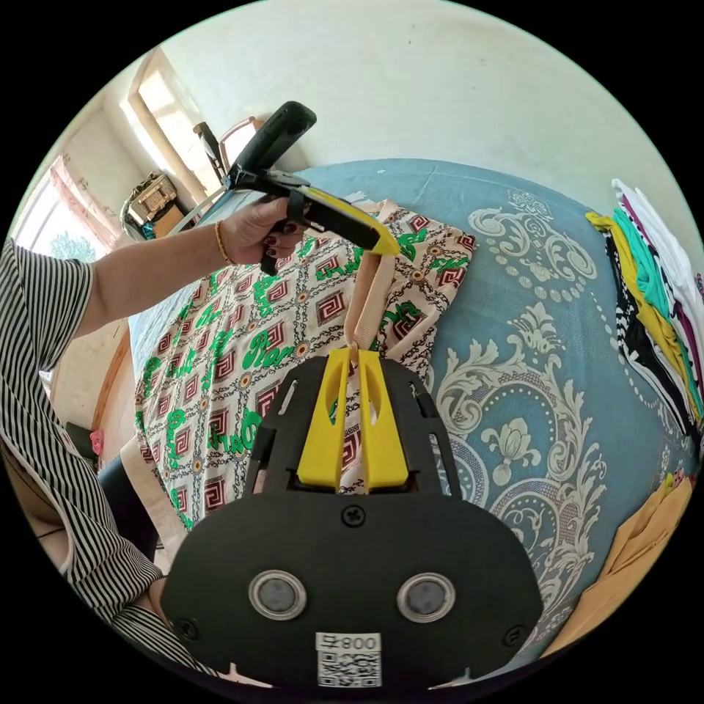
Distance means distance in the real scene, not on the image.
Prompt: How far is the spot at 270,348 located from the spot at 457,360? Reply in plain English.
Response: Somewhere around 24.6 centimeters.

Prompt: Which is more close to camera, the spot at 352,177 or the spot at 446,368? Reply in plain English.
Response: The spot at 446,368, I think.

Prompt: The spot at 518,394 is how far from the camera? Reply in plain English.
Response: About 17.2 centimeters from the camera.

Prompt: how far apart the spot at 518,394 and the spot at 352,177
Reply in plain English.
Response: roughly 71.5 centimeters

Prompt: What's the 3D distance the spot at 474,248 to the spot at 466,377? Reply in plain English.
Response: I get 22.2 centimeters.

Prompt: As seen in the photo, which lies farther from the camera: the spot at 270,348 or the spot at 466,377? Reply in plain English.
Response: The spot at 270,348.

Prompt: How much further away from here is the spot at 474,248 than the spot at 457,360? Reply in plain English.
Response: The spot at 474,248 is farther by 6.0 centimeters.

